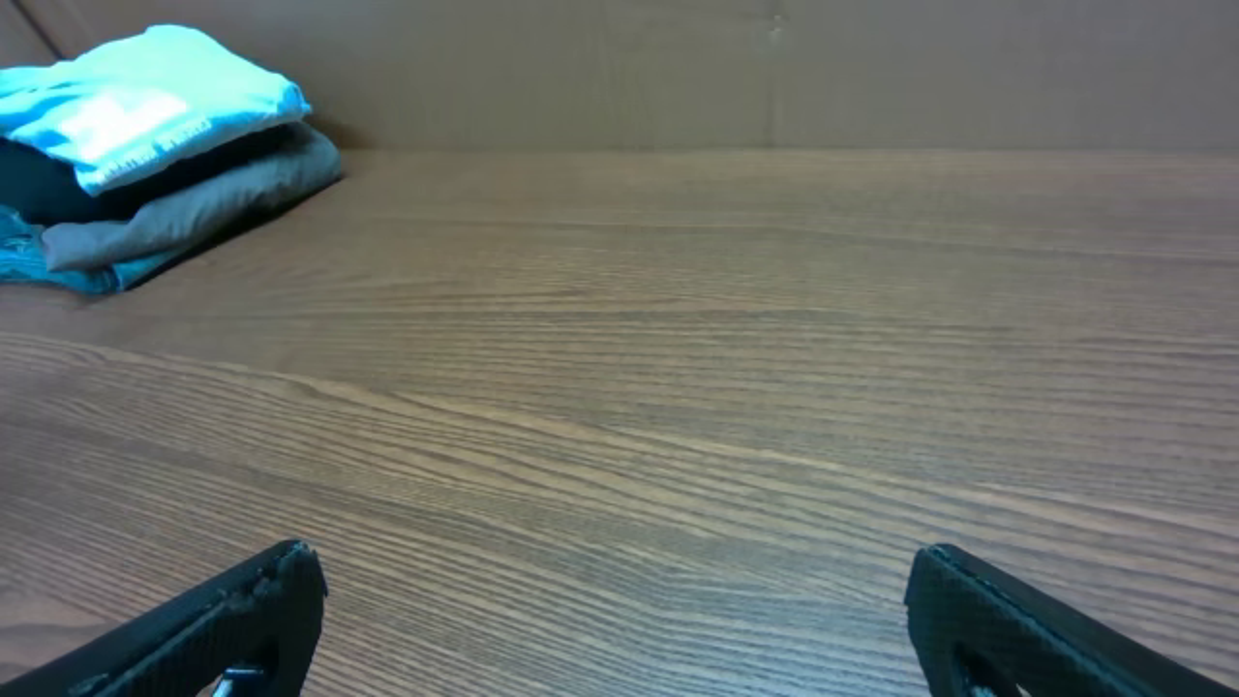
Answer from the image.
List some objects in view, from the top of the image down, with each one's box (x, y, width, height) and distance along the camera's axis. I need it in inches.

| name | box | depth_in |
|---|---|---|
| light blue plastic bag | [0, 25, 312, 171] | 20.6 |
| black folded cloth | [0, 122, 341, 172] | 20.1 |
| gray folded cloth | [41, 124, 300, 147] | 25.1 |
| black folded cloth | [0, 126, 292, 99] | 20.2 |

